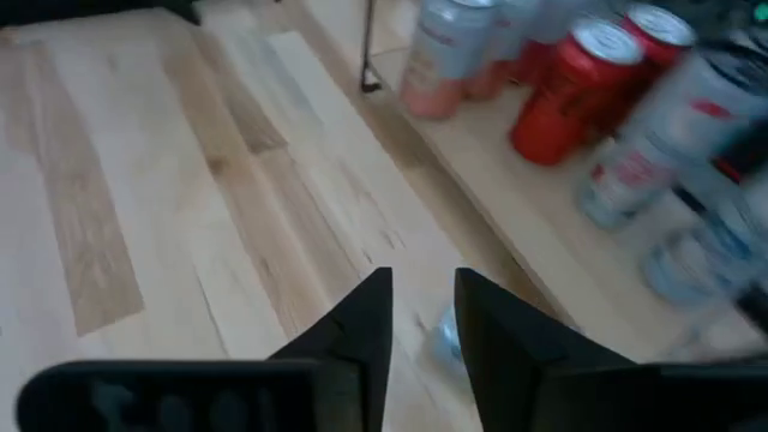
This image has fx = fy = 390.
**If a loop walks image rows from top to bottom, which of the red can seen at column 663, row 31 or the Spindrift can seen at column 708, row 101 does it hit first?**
The red can

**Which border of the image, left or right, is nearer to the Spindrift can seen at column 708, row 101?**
Right

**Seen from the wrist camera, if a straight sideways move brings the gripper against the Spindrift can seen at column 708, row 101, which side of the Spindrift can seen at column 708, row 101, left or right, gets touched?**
Left

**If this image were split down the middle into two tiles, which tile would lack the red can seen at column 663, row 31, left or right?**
Left

